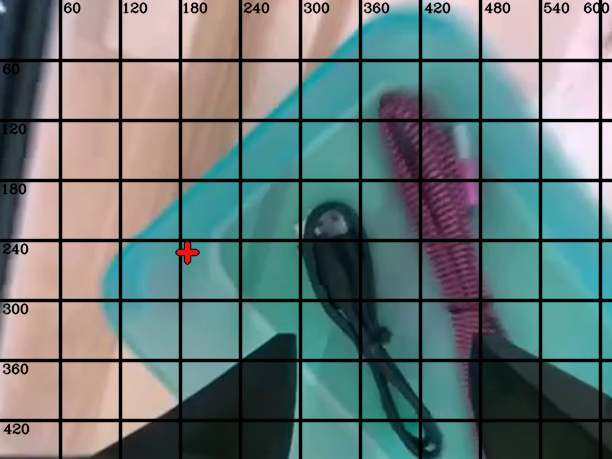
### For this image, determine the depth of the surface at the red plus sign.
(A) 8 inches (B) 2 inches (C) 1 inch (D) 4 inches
A

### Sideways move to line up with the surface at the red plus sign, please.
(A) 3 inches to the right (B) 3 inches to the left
B

